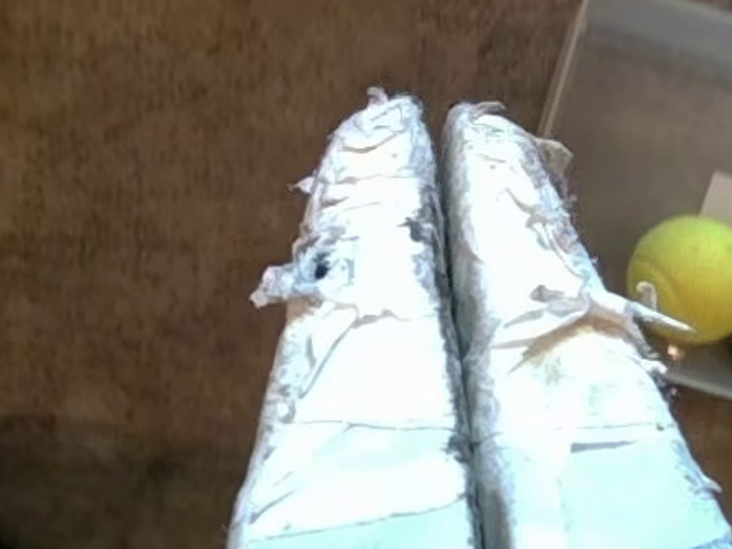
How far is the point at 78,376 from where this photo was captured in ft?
1.96

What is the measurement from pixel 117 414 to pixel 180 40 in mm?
212

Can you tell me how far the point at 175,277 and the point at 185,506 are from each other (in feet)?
0.42

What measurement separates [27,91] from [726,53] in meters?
0.38

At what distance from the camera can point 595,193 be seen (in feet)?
1.92

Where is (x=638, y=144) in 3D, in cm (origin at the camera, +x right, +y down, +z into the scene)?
(14.8, -7.1, 58.3)

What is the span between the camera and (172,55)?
579 millimetres

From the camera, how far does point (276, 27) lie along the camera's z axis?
577mm

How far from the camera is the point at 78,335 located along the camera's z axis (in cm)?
59.5

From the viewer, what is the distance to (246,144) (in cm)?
58.4

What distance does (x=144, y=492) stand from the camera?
1.984 ft

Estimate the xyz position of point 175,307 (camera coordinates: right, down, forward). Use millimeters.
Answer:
(-107, 19, 594)

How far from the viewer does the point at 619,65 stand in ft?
1.90

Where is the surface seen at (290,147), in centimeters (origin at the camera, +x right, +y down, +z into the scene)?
(-4.2, -7.0, 58.5)

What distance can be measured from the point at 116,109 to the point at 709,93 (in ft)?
1.07

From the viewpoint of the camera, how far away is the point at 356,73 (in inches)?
22.85
